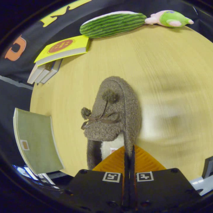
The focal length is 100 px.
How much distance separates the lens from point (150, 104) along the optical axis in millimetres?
184

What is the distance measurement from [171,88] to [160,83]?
28mm

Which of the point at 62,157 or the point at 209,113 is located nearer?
the point at 209,113

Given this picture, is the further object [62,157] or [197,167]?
[62,157]

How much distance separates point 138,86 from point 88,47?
0.348m

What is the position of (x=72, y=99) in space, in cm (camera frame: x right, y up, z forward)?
(-12.1, 2.9, 32.8)

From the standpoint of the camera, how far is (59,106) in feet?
1.224

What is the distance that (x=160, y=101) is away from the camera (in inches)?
6.85

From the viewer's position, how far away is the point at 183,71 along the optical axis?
0.152 metres

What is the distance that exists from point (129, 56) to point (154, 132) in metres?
0.239

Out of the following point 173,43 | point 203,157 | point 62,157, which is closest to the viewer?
point 203,157

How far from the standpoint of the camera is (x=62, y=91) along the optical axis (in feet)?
1.252

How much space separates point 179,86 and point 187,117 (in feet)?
0.244

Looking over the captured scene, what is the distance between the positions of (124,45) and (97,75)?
0.151 meters

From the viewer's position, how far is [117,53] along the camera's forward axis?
26.3cm

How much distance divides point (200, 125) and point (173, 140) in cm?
6.5

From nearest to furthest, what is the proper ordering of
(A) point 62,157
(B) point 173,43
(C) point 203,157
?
(C) point 203,157
(B) point 173,43
(A) point 62,157

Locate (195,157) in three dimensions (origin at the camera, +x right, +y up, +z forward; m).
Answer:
(0.170, -0.120, 0.106)

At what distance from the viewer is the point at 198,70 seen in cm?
12.9

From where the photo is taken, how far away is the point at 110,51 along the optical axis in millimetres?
284

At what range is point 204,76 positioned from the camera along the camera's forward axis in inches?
4.72

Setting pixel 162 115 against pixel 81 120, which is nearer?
pixel 162 115

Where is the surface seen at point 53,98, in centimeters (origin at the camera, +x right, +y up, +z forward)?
(-26.3, 4.5, 42.3)
